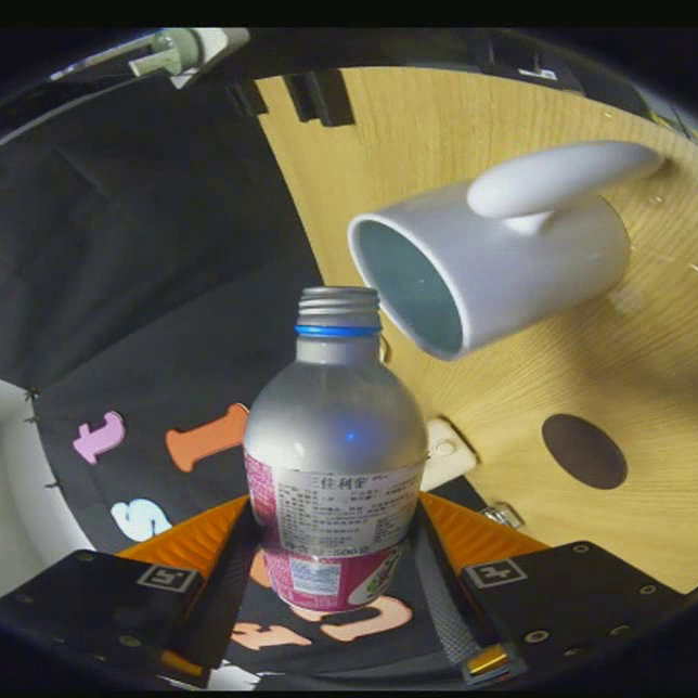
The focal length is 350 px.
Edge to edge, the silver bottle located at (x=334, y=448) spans 5.9 centimeters.
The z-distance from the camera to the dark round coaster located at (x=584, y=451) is 20.9 centimeters.
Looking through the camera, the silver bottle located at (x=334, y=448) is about 9.8 centimeters away.
